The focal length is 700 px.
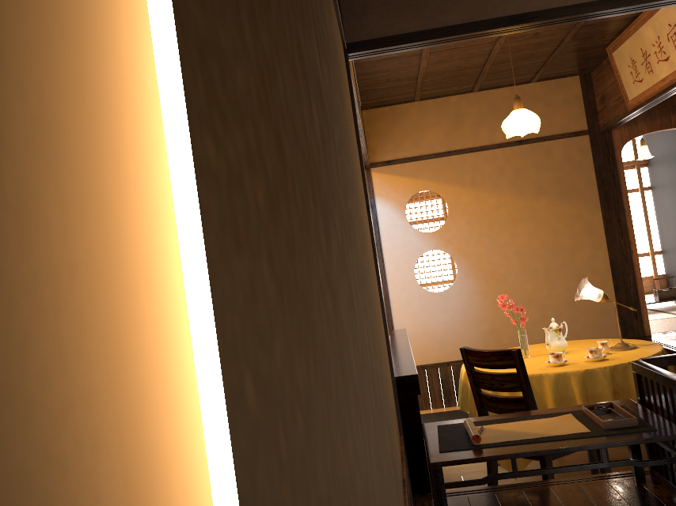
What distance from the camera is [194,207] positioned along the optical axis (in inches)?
128

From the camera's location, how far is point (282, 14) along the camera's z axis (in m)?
0.61

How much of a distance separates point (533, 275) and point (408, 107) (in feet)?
6.78

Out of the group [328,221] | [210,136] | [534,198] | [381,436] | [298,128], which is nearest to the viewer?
[210,136]

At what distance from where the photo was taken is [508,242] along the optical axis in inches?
272

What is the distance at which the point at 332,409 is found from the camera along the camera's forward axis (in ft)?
1.81

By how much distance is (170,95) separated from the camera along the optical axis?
3261 mm

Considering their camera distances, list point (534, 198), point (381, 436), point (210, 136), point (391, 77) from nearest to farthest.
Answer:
point (210, 136) → point (381, 436) → point (391, 77) → point (534, 198)

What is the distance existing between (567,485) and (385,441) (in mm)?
1914

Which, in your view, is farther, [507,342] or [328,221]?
[507,342]

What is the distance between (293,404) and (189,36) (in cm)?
20

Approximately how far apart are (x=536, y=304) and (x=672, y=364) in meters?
3.95

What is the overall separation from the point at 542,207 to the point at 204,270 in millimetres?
4518

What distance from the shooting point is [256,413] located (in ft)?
0.92

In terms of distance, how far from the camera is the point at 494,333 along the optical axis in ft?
22.7

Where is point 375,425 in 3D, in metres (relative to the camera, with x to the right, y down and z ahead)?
(0.06, 0.29, 1.17)

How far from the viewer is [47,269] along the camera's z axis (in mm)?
254

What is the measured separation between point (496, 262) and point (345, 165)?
5651 millimetres

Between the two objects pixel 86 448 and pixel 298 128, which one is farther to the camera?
pixel 298 128

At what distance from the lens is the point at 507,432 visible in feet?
8.96

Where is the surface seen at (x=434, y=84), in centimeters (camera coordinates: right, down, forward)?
(89, -155, 646)

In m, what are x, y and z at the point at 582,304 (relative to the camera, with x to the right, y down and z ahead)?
(2.36, 0.50, 6.85)

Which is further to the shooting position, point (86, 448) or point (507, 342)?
point (507, 342)
